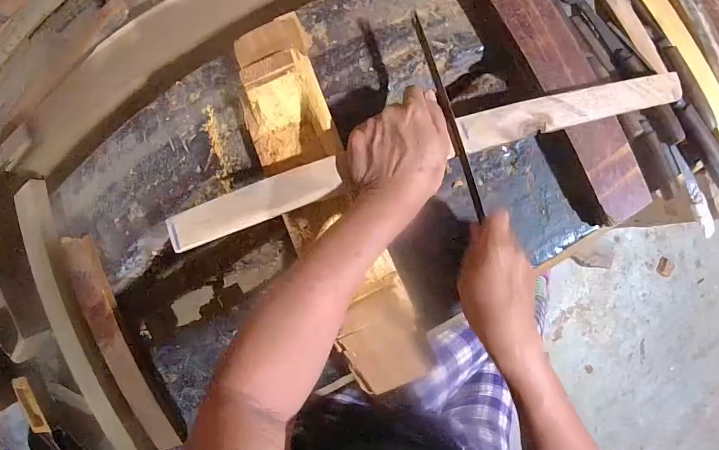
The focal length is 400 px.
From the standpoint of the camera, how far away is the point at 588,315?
1.057 meters

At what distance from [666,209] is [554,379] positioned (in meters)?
0.494

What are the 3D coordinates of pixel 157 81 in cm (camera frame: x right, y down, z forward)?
(-45.9, -30.6, 76.5)

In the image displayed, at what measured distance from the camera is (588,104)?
0.353 m

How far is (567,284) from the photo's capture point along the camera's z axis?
41.44 inches

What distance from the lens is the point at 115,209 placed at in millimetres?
439

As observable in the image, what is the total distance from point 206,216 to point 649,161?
1.613ft

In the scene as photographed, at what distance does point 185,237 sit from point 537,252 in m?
0.374

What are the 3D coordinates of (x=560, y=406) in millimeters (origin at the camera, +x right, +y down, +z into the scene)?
(172, 163, 298)

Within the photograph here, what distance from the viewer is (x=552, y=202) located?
1.346ft

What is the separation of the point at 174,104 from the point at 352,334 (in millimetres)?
335

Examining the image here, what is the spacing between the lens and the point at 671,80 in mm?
340

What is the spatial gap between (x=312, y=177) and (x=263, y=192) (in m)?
0.049

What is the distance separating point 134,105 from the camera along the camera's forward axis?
2.593 ft

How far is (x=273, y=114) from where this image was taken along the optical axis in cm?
39.8

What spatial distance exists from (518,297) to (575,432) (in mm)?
140

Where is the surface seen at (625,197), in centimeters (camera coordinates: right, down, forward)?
(28.9, -3.2, 37.1)

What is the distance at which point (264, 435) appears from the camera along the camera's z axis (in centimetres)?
23.0
